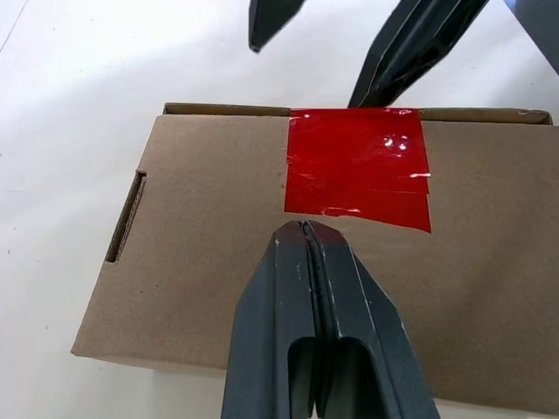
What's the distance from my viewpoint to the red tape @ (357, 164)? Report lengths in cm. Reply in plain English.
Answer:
The estimated depth of the red tape @ (357, 164) from the camera is 11.1 cm.
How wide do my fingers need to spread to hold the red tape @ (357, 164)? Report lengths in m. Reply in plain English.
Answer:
The real width of the red tape @ (357, 164) is roughly 0.045 m.
